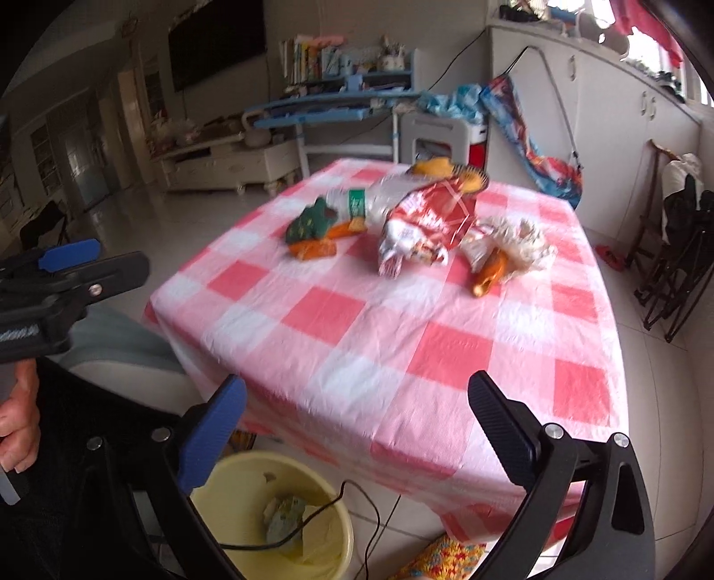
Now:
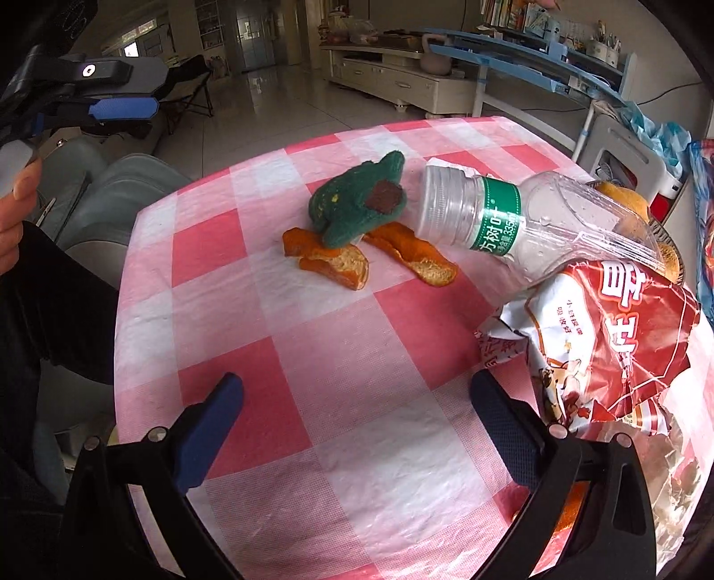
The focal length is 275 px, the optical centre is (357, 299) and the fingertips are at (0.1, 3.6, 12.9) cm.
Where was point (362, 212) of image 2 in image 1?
[324, 221]
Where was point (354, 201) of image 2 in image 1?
[321, 216]
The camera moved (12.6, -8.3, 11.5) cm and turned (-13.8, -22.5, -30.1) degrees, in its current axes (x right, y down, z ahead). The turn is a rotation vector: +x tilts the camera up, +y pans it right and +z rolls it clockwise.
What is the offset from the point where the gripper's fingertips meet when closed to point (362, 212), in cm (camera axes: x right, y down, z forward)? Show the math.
Same point in image 1: (324, 221)
Lens distortion: small
With the camera's turn undone = (324, 221) rotated by (13.8, 22.5, 30.1) degrees = (504, 161)
Disparity in x = 504 − 362 = 142 px
Pixels from centre = 504 − 357 = 147 px
Depth = (focal length × move right − pixels from centre × move ahead) ÷ disparity = (275 × 12.6 − 147 × 11.5) ÷ 142 = (3465 − 1690.5) ÷ 142 = 1774.5 ÷ 142 = 12.5 cm
Right of the camera = (x − centre x) × depth ÷ focal length = (362 − 357) × 12.5 ÷ 275 = 0.2 cm
Down from the camera = (y − centre y) × depth ÷ focal length = (212 − 299) × 12.5 ÷ 275 = -4.0 cm
From the fingertips = (right, down, depth) − fingertips = (0.2, -4.0, 12.5) − (0.1, 3.6, 12.9) = (0.1, -7.6, -0.4) cm
Between the fingers? no
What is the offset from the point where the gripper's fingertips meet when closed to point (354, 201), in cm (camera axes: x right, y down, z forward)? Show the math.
Same point in image 1: (321, 216)
Lens distortion: small
With the camera's turn undone = (321, 216) rotated by (13.8, 22.5, 30.1) degrees = (504, 153)
Disparity in x = 504 − 354 = 150 px
Pixels from centre = 504 − 357 = 147 px
Depth = (focal length × move right − pixels from centre × move ahead) ÷ disparity = (275 × 12.6 − 147 × 11.5) ÷ 150 = (3465 − 1690.5) ÷ 150 = 1774.5 ÷ 150 = 11.8 cm
Right of the camera ≈ -0.1 cm
Down from the camera ≈ -4.4 cm
From the fingertips = (right, down, depth) − fingertips = (-0.1, -4.4, 11.8) − (0.1, 3.6, 12.9) = (-0.2, -8.0, -1.1) cm
Between the fingers? no
